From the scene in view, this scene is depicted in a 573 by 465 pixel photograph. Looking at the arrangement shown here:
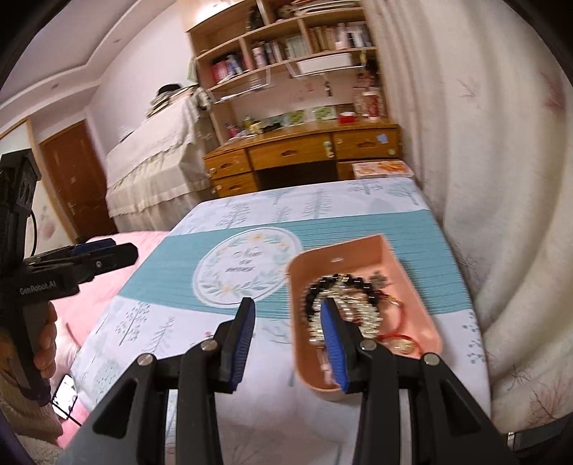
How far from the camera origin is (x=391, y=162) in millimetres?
861

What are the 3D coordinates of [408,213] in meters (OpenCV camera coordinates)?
(0.228, -0.062, 0.364)

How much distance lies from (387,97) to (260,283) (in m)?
1.248

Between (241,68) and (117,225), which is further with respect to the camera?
(117,225)

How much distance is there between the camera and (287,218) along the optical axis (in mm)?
458

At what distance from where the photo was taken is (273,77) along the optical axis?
1.253 meters

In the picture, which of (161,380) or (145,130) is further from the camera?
(145,130)

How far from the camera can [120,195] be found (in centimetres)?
165.0

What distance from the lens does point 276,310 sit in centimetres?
27.2

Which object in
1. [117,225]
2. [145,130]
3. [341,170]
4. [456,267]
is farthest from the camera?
[117,225]

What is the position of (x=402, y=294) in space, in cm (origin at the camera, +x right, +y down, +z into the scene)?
(12.9, 5.4, 21.7)

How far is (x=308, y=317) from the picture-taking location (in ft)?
0.744

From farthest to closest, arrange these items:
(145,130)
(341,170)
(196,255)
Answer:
(145,130)
(341,170)
(196,255)

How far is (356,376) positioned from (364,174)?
85.9 cm

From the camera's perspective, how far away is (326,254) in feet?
0.903

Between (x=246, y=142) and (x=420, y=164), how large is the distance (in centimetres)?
94.9

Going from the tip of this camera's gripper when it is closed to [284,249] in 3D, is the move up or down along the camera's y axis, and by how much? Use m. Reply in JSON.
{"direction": "up", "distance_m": 0.031}

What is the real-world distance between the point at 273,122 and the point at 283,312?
1.607m

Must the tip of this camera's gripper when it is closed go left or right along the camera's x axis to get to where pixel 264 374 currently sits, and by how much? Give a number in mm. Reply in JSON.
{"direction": "left", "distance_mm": 25}

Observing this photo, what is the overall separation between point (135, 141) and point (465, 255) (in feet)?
7.511

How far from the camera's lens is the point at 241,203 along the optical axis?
59.0 cm

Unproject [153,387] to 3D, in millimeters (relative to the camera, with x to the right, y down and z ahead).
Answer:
(-46, 49, 53)

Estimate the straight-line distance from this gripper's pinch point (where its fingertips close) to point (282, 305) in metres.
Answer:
0.154

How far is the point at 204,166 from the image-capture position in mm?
1385

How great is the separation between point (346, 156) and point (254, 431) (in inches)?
44.38

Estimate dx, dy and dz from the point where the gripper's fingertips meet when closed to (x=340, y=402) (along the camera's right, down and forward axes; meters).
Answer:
(0.048, 0.108, 0.031)

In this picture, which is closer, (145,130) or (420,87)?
(420,87)
